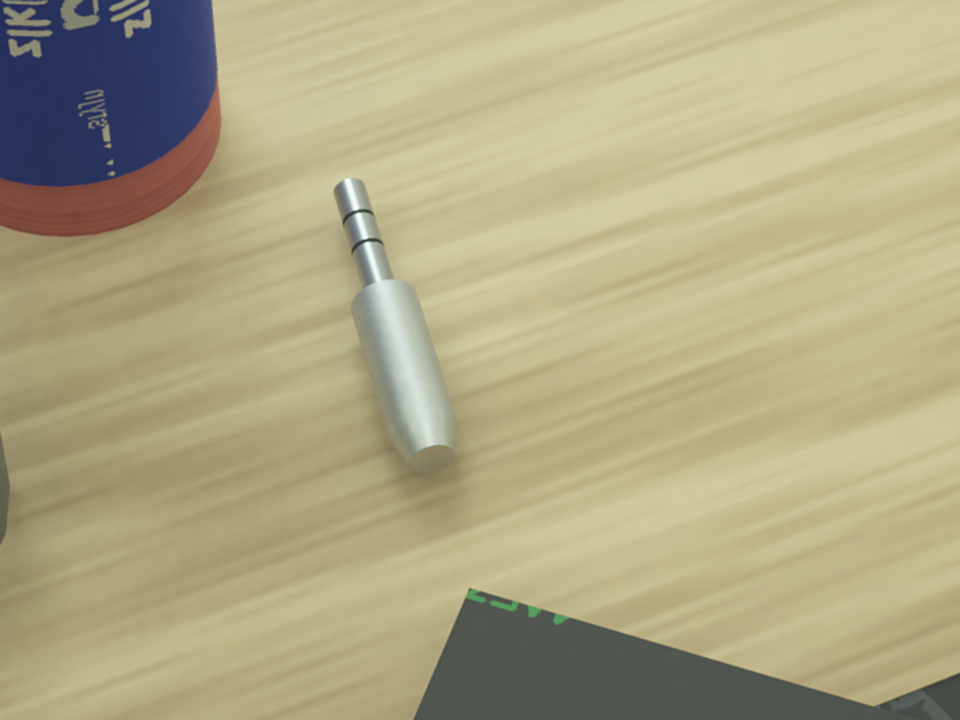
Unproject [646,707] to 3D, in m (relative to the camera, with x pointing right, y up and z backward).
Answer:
(0.029, -0.060, -0.582)

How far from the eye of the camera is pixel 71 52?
0.618 meters

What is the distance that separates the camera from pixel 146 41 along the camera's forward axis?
2.051 ft

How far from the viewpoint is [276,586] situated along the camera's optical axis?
1.995 ft

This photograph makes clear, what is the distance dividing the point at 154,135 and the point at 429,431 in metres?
0.082

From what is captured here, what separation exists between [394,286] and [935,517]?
0.109 metres

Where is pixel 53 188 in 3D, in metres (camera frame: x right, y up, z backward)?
(-0.081, 0.033, -0.647)

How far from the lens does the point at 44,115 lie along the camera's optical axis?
63.1 centimetres

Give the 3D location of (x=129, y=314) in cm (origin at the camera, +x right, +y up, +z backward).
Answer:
(-6.7, 0.9, -64.7)

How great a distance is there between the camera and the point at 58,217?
65.4 centimetres

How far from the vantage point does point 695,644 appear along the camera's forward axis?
1.971 ft

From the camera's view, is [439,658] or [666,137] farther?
[666,137]

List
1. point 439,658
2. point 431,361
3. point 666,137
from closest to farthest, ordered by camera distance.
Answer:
point 439,658 < point 431,361 < point 666,137

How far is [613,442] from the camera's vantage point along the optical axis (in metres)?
0.628

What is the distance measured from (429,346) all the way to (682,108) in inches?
3.39

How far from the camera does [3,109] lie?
0.631 meters

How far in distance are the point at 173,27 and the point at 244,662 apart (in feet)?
0.395

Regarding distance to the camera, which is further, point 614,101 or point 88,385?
point 614,101

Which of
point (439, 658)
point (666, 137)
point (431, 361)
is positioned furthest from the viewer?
point (666, 137)

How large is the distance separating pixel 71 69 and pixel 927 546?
0.586 ft

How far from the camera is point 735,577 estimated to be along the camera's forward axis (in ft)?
2.001

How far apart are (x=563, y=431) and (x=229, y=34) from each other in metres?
0.121
